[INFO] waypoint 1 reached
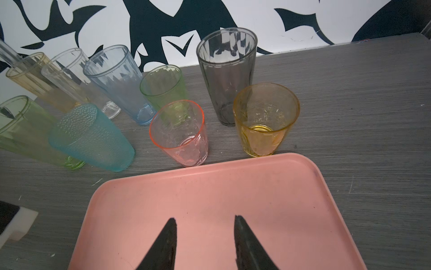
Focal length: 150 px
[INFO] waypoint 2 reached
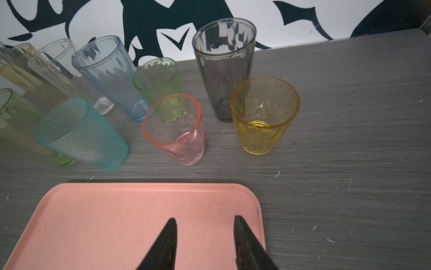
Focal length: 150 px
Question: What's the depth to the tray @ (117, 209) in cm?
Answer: 24.8 centimetres.

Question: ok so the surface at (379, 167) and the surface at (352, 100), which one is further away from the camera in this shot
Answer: The surface at (352, 100).

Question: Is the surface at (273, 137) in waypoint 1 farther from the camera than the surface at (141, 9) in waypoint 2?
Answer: No.

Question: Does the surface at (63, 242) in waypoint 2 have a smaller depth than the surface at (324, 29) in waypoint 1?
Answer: Yes.

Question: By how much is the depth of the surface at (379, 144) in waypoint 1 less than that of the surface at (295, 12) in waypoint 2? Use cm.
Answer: 12.5 centimetres.

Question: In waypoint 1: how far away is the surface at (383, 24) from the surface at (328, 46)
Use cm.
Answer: 10.6 centimetres.

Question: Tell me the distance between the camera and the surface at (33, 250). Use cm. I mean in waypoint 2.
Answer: 23.8 centimetres.

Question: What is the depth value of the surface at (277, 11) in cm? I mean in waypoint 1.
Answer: 35.9 centimetres.

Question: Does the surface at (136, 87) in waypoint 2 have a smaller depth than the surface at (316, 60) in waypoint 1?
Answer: Yes.

